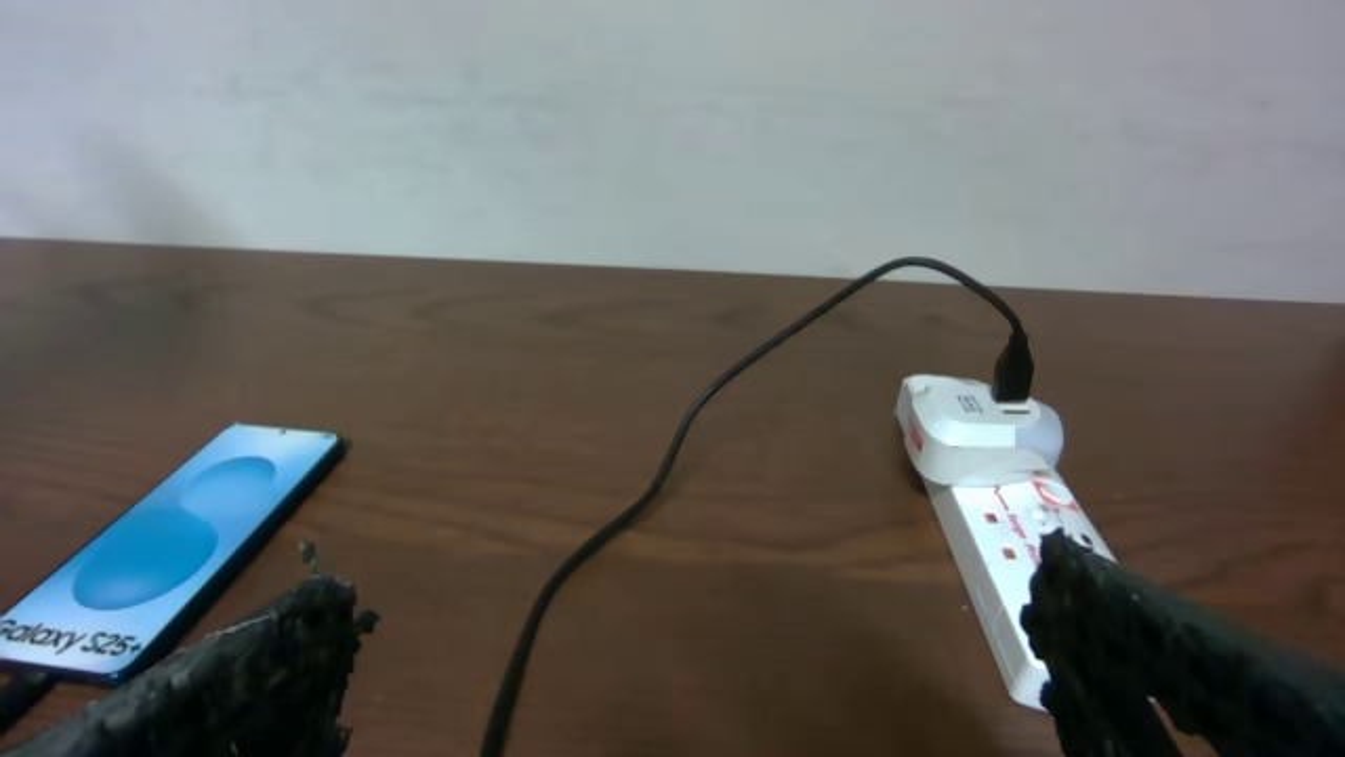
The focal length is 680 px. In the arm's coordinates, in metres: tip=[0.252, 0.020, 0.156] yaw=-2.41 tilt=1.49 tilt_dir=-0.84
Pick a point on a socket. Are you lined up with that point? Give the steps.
Socket: pixel (1003, 541)
Spot straight below the gripper: below the picture
Offset right in the picture: about 0.153 m
Offset up in the picture: about 0.163 m
Picture right, in the arm's axes = (cos(yaw), sin(yaw)) = (cos(-2.41), sin(-2.41)) = (-0.744, -0.668)
Picture up, in the arm's axes = (-sin(yaw), cos(yaw)) = (0.668, -0.744)
Move = offset right * picture right + offset up * picture up = 0.153 * (-0.744, -0.668) + 0.163 * (0.668, -0.744) = (-0.005, -0.223) m
New position = tip + move = (0.252, 0.020) + (-0.005, -0.223) = (0.247, -0.203) m
Length of the move = sqrt((-0.005)^2 + (-0.223)^2) = 0.223 m
Lined up (within 0.02 m)? 0.223 >= 0.02, so no
